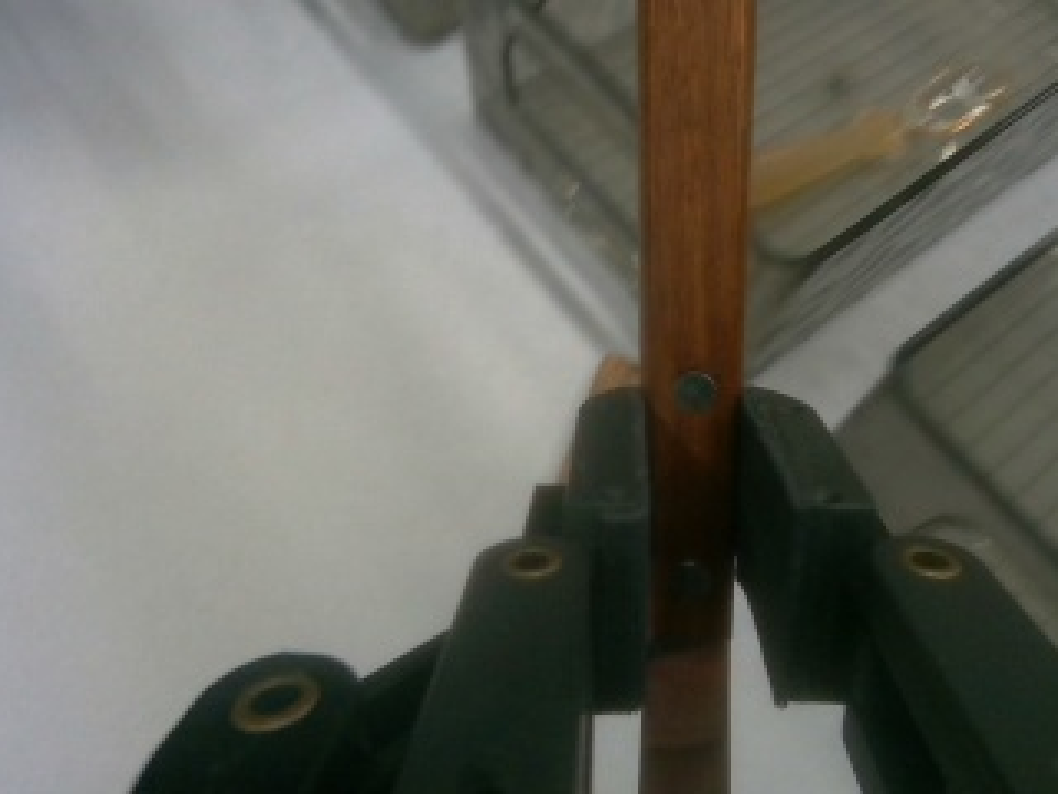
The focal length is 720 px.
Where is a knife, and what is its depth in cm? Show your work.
Position in the image: (692, 200)
Endpoints: (646, 397), (738, 397)
Size in pixels = 738 − 646 = 92 px
Physical size ≈ 1.1 cm
Distance from the camera = focal length × physical size ÷ size in pixels = 720 × 1.1 ÷ 92 = 8.6 cm
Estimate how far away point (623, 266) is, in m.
0.242
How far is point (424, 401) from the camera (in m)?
0.229
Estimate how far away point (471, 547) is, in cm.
21.2
